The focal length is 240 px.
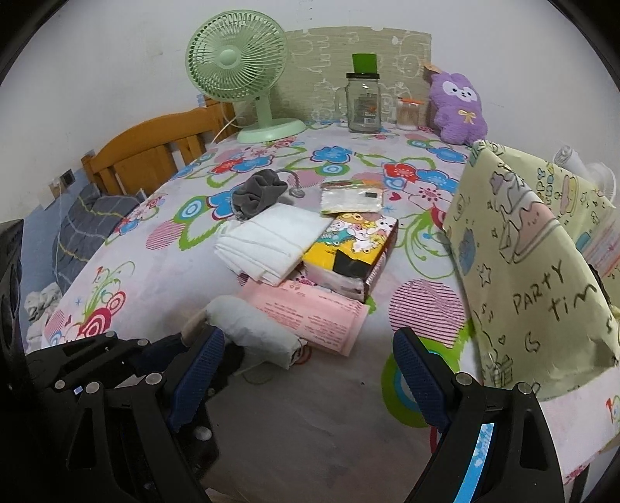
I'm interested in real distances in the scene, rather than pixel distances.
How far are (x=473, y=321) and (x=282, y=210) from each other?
17.7 cm

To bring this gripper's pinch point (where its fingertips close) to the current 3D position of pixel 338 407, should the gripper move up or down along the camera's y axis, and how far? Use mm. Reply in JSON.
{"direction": "down", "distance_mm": 41}

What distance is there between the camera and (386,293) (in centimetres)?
16.4

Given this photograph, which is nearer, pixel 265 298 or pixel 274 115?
pixel 265 298

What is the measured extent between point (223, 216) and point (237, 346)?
18.3 centimetres

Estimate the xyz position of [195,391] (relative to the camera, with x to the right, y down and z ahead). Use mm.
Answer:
(-43, 49, 75)

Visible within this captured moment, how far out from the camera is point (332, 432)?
10.4 cm

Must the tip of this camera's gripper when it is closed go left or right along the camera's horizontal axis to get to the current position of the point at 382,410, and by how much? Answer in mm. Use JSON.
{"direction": "right", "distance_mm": 39}

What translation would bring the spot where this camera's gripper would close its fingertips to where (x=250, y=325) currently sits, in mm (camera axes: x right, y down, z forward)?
(-33, -4, -3)

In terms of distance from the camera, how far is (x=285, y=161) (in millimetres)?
359

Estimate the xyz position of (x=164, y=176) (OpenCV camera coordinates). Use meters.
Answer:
(-0.553, -0.346, 0.757)

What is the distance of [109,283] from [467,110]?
697 mm

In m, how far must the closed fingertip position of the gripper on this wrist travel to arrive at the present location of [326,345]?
0.01

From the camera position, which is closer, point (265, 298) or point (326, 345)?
point (326, 345)

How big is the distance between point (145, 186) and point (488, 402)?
1.13 meters

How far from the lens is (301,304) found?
0.503ft

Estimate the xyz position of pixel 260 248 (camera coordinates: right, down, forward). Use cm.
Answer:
(-3.5, -1.2, 17.3)

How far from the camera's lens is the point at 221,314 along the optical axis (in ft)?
0.42

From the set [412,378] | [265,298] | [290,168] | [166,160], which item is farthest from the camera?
[166,160]

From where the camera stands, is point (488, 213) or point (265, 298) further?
point (265, 298)

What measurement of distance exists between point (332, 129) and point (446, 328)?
0.51 metres

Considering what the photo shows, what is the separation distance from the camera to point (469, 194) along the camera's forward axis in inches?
5.26

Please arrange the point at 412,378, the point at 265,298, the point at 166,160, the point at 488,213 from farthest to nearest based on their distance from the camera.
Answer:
the point at 166,160 > the point at 265,298 > the point at 488,213 > the point at 412,378

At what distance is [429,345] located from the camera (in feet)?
0.43

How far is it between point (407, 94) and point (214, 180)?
0.52 m

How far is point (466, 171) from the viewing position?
0.440 ft

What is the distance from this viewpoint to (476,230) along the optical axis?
0.13 m
